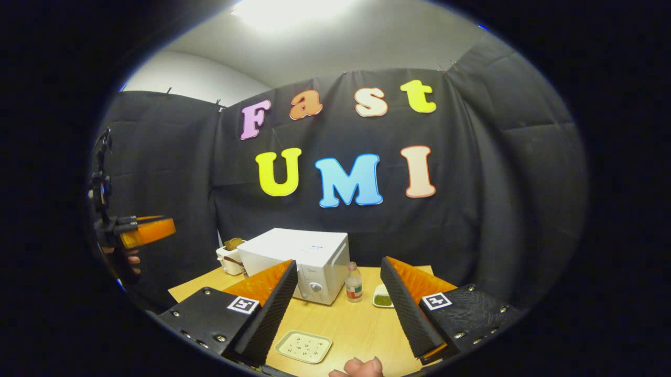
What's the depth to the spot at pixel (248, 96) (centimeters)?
213.8
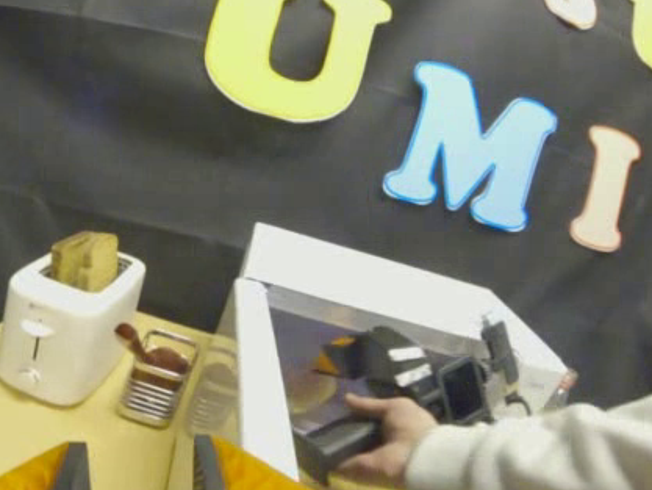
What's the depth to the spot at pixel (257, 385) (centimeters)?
32.6
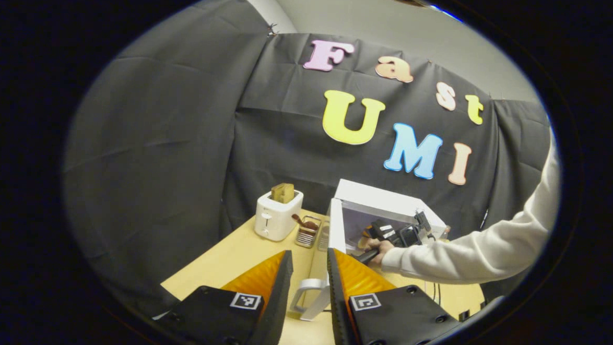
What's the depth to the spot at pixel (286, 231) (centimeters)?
59.9
